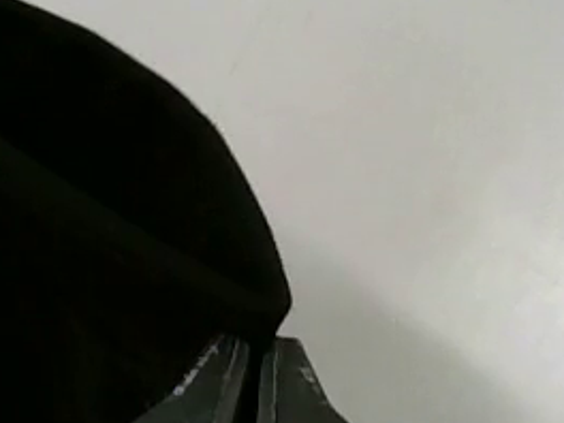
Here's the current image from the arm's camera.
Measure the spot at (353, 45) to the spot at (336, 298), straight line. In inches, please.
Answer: 7.0
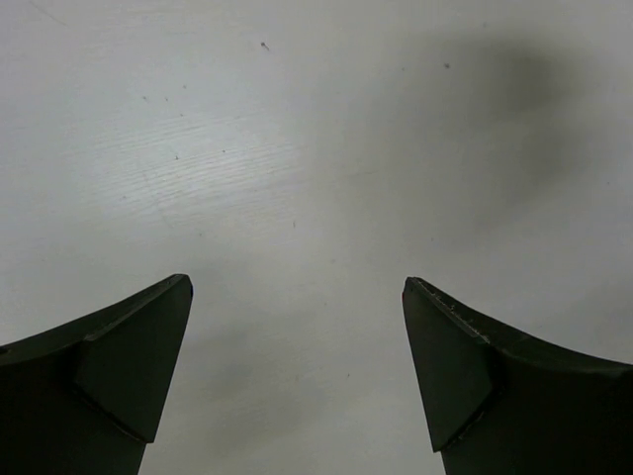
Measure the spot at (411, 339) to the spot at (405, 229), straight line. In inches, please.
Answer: 11.4
